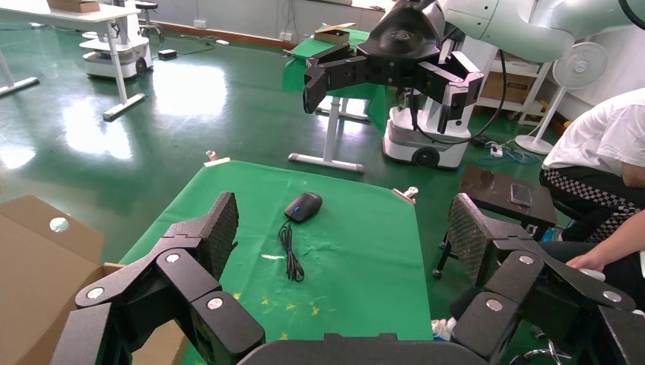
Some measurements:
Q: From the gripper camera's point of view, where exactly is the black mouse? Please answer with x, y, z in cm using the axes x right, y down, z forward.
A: (-5.0, 5.5, 82.2)
